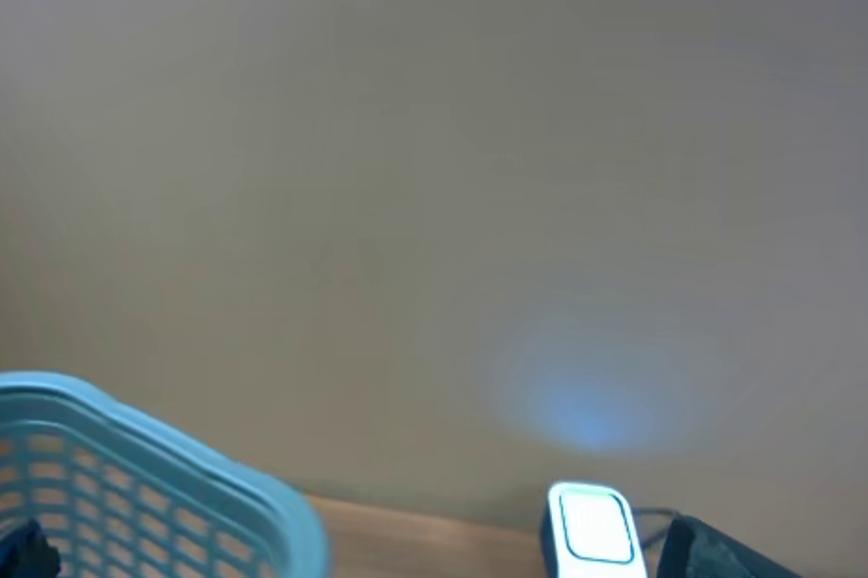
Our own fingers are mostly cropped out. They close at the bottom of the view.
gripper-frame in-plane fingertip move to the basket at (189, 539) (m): 0.108 left and 0.216 down
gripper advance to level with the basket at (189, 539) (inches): 8.7
